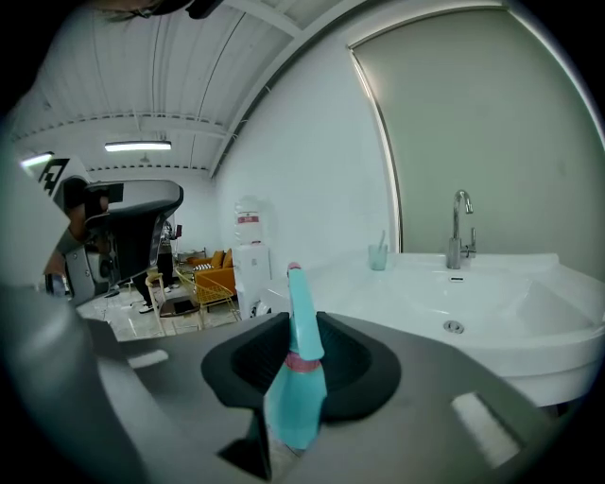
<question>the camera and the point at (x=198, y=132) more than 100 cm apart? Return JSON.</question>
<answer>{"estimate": true}</answer>
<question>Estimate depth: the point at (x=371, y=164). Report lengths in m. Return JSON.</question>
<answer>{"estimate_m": 0.588}</answer>
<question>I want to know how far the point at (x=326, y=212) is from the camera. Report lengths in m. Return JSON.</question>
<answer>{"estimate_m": 0.819}</answer>
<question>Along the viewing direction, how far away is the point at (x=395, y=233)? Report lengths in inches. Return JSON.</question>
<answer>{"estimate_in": 25.6}</answer>
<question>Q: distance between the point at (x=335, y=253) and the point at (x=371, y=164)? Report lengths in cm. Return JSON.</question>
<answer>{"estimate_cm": 50.3}</answer>
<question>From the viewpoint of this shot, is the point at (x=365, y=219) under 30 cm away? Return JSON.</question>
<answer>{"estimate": false}</answer>
